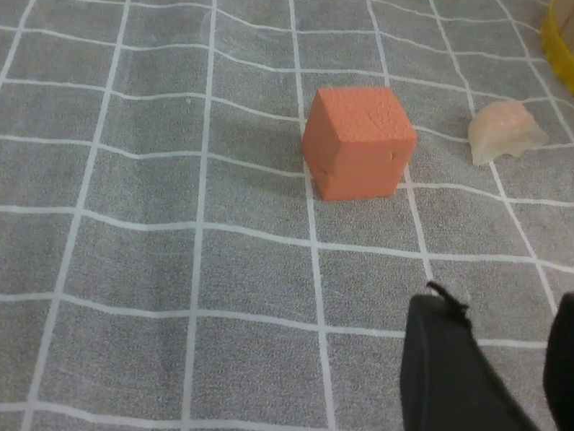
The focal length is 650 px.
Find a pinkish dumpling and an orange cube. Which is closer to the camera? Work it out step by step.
Pinkish dumpling: at (505, 132), depth ≈ 33.1 cm
Orange cube: at (360, 136), depth ≈ 26.6 cm
Compare the depths: 26.6 < 33.1
Closer: orange cube
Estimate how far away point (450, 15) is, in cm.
41.8
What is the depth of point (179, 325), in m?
0.229
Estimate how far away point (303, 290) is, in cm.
24.9
